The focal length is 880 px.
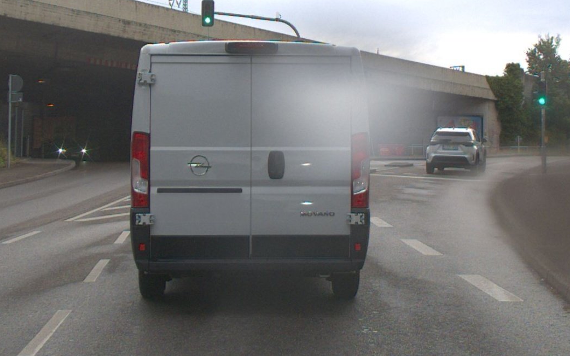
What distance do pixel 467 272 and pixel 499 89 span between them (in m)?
65.2

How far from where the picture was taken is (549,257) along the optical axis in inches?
399

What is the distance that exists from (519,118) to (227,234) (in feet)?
233

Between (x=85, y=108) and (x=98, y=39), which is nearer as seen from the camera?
(x=98, y=39)

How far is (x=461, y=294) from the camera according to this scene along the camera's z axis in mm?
8380

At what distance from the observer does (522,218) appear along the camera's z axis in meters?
14.1

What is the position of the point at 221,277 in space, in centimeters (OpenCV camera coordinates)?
(-57, 84, 795)

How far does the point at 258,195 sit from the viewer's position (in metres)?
7.30

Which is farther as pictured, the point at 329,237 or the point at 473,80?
the point at 473,80

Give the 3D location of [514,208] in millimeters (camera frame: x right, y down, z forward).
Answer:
(4129, 513, 15981)

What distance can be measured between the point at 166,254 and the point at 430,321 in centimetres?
218

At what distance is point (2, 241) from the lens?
12048 mm

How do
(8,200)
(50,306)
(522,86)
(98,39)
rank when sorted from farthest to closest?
1. (522,86)
2. (98,39)
3. (8,200)
4. (50,306)

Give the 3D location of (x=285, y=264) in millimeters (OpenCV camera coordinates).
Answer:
(8, 674, 7249)

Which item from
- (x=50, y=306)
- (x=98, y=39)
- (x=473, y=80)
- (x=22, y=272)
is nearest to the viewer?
(x=50, y=306)

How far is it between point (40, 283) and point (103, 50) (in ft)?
114

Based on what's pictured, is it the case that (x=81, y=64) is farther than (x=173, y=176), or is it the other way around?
(x=81, y=64)

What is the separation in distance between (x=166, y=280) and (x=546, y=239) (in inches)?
242

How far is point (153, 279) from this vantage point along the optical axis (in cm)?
770

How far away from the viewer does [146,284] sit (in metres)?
7.14

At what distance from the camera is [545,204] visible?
53.7 ft

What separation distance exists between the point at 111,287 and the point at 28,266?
106 inches

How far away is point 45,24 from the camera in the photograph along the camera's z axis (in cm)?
3647
